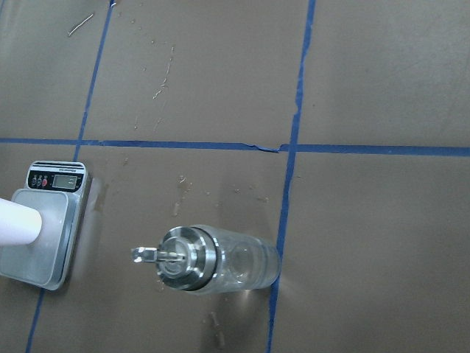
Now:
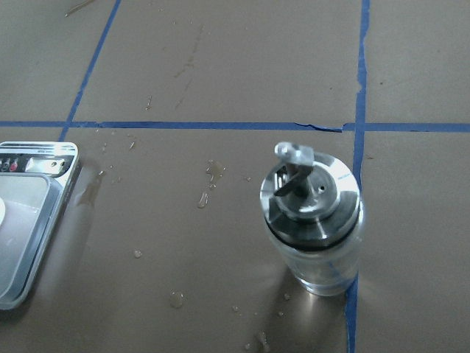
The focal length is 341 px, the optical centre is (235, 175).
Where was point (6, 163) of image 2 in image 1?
[39, 179]
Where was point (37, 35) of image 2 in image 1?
[49, 55]
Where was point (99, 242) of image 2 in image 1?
[108, 241]
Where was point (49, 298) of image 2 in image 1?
[80, 281]
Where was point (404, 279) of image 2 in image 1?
[311, 278]
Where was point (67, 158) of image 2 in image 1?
[79, 175]
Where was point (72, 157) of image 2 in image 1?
[82, 175]
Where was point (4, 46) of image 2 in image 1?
[25, 67]
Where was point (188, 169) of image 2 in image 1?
[165, 183]
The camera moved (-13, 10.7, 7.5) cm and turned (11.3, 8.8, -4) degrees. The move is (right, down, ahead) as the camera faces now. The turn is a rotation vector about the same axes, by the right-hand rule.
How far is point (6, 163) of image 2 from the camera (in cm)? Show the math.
In image 1: (39, 179)
Lens distortion: small
Without the rotation = (39, 179) rotated by (-11.3, -8.8, 4) degrees = (-45, 234)
Disparity in y = 234 - 163 = 71 px
Pixels from centre = 234 - 175 = 59 px
Depth = (focal length × move down - pixels from centre × move ahead) / disparity = (341 × 10.7 - 59 × 7.5) / 71 = (3648.7 - 442.5) / 71 = 3206.2 / 71 = 45.2 cm
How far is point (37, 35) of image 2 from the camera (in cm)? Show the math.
In image 1: (49, 55)
Lens distortion: small
Without the rotation = (49, 55) rotated by (-11.3, -8.8, 4) degrees = (-6, 104)
Disparity in y = 104 - 35 = 69 px
Pixels from centre = 104 - 175 = -71 px
Depth = (focal length × move down - pixels from centre × move ahead) / disparity = (341 × 10.7 - (-71) × 7.5) / 69 = (3648.7 - (-532.5)) / 69 = 4181.2 / 69 = 60.6 cm
